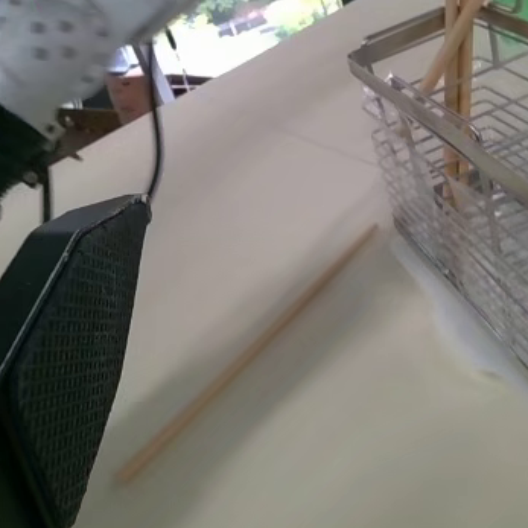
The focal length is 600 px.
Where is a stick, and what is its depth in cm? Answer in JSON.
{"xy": [160, 442], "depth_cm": 32.8}
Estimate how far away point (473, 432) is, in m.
0.279
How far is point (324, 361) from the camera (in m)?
0.343
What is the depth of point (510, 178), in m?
0.205
